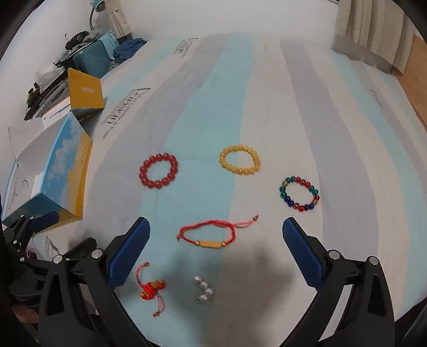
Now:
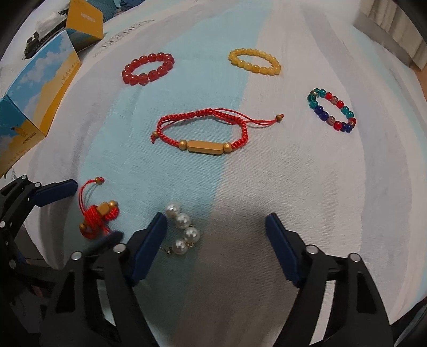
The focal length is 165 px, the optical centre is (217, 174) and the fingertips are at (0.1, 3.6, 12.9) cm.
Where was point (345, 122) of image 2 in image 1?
[308, 203]
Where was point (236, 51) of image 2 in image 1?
[225, 152]
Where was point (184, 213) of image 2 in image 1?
[204, 281]
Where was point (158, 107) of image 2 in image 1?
[176, 214]
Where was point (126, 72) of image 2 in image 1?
[142, 175]
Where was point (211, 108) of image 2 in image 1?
[211, 220]
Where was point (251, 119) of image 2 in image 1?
[237, 223]
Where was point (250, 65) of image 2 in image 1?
[236, 169]
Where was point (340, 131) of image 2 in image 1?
[304, 211]
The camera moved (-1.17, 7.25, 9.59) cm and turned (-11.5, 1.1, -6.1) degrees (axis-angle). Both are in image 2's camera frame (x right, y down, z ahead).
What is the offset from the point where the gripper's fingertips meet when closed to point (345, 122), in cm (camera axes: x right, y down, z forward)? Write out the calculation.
In image 1: (308, 203)
Lens distortion: too large to triangulate
Estimated depth ≈ 14.7 cm
Right of the camera ≈ 15.4 cm
Down from the camera ≈ -6.3 cm
Offset = (right, down, depth) - fingertips = (15.4, -6.3, 14.7) - (0.1, 3.6, 12.9) = (15.3, -9.9, 1.8) cm
If I closed now, would that point be between the fingertips? no
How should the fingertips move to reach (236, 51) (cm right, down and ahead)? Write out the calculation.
In image 1: (225, 152)
Lens distortion: too large to triangulate
Estimated depth ≈ 17.8 cm
Right of the camera ≈ 2.6 cm
Down from the camera ≈ -16.6 cm
Offset = (right, down, depth) - fingertips = (2.6, -16.6, 17.8) - (0.1, 3.6, 12.9) = (2.5, -20.2, 4.9) cm
If I closed now, would that point be between the fingertips? no
